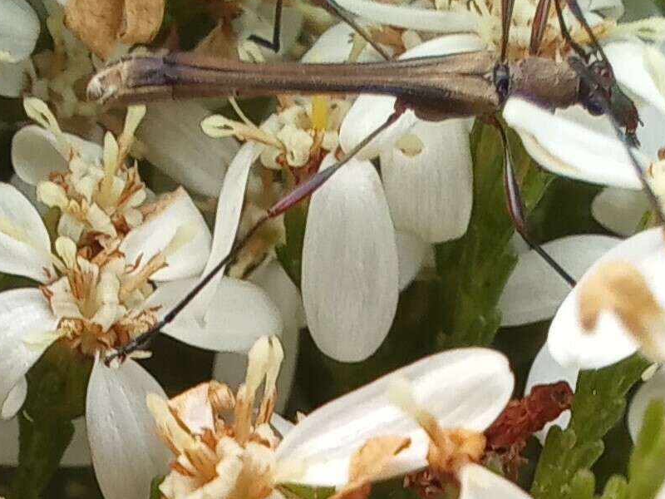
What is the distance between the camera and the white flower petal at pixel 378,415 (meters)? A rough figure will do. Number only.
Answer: 0.05
